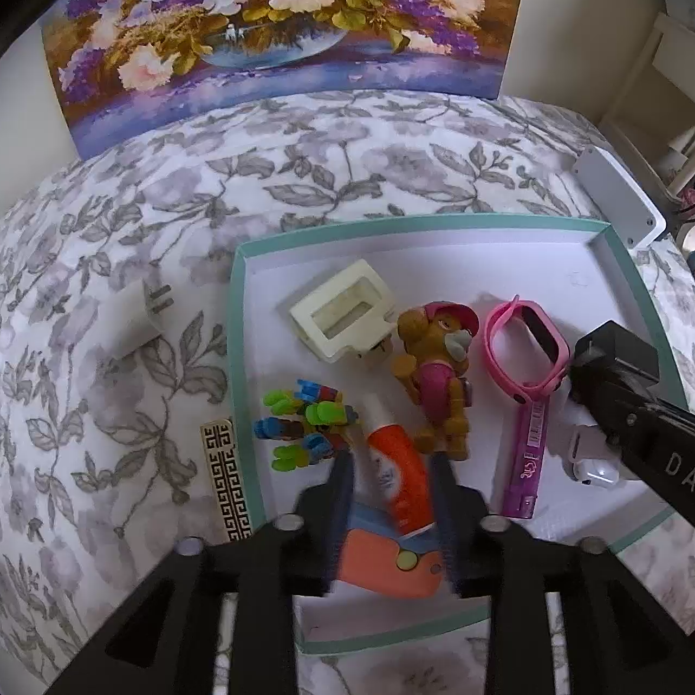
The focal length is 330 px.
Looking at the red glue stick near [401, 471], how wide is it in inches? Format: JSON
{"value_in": 0.8}
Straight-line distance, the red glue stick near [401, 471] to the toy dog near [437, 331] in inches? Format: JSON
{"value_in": 2.7}
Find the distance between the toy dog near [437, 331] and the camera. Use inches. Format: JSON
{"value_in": 6.3}
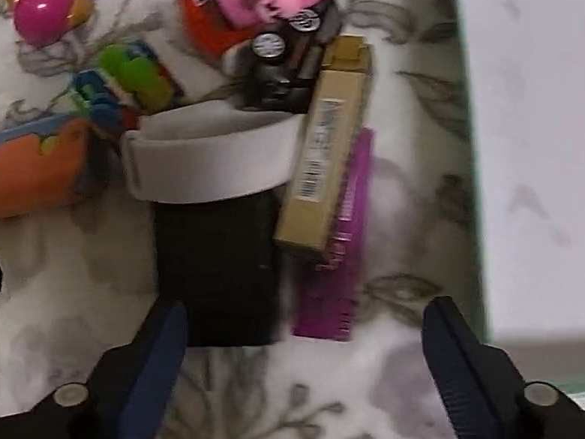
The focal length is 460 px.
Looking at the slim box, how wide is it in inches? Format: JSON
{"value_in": 0.6}
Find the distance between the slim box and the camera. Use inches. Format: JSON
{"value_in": 6.1}
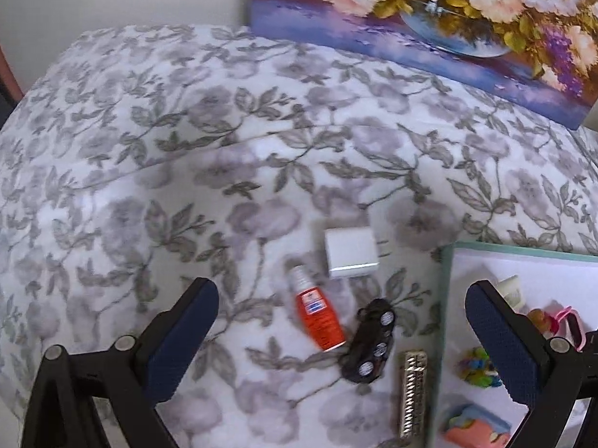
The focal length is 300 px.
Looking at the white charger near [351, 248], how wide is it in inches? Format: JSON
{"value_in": 1.7}
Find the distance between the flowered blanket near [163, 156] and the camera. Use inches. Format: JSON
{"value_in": 11.7}
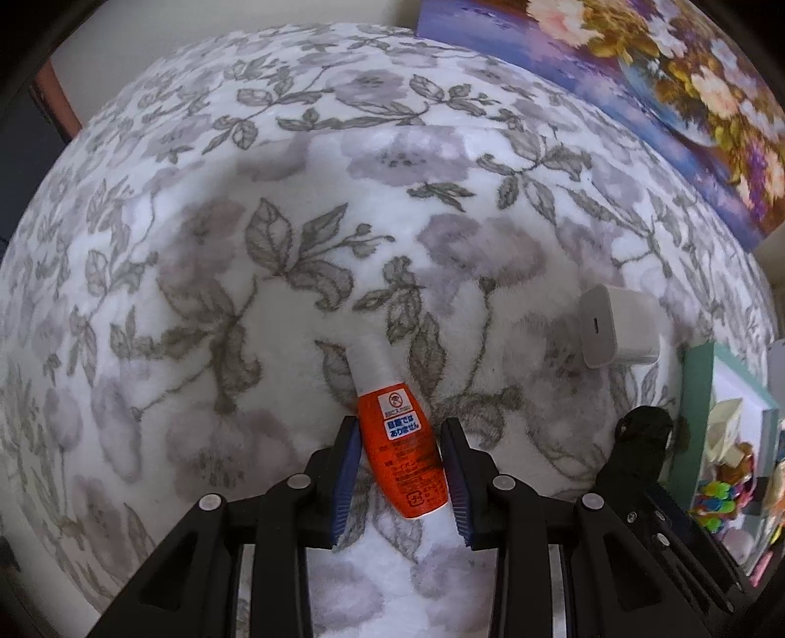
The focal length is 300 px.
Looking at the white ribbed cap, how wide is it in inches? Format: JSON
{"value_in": 0.7}
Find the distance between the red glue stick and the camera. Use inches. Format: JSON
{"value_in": 4.2}
